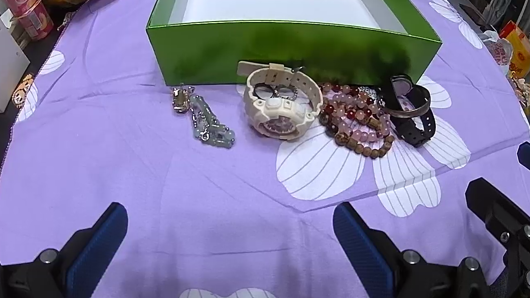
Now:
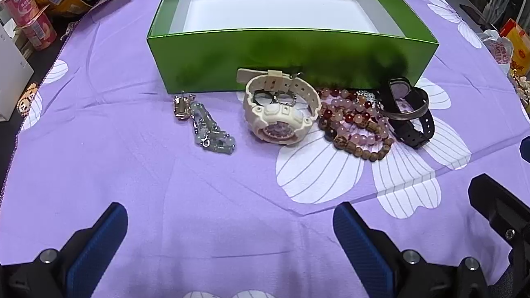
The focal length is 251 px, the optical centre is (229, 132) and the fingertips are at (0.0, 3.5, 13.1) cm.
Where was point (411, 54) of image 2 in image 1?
[413, 51]
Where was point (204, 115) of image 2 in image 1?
[203, 108]
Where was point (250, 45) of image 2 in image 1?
[251, 38]
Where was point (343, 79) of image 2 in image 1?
[345, 75]
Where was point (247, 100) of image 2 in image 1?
[248, 93]
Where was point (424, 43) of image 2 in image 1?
[427, 40]
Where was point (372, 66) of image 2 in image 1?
[374, 62]
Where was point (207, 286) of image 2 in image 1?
[205, 283]
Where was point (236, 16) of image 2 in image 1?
[236, 8]
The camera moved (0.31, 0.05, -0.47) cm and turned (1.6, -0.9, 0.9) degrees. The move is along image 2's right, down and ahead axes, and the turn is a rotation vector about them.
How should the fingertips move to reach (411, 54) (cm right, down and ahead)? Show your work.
Match in image 1: (413, 51)
Lens distortion: too large to triangulate
Depth by eye ≈ 18.5 cm
Right of the camera ≈ 17.4 cm
Down from the camera ≈ -7.5 cm
From the fingertips = (right, down, depth) − fingertips = (17.4, -7.5, 18.5) − (0.0, 3.5, 13.1) = (17.4, -11.0, 5.4) cm
Between the fingers? no
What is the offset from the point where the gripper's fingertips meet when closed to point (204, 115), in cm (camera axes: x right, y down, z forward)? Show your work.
Match in image 1: (203, 108)
Lens distortion: small
With the camera's turn undone = (203, 108) rotated by (-1.6, 0.9, -0.9) degrees = (207, 115)
Disparity in x = 207 − 204 = 3 px, too small to triangulate
Depth by eye ≈ 21.6 cm
Right of the camera = (x − centre x) × depth ÷ focal length = (204 − 229) × 21.6 ÷ 251 = -2.2 cm
Down from the camera = (y − centre y) × depth ÷ focal length = (115 − 132) × 21.6 ÷ 251 = -1.5 cm
From the fingertips = (right, down, depth) − fingertips = (-2.2, -1.5, 21.6) − (0.0, 3.5, 13.1) = (-2.2, -5.0, 8.5) cm
Between the fingers? no
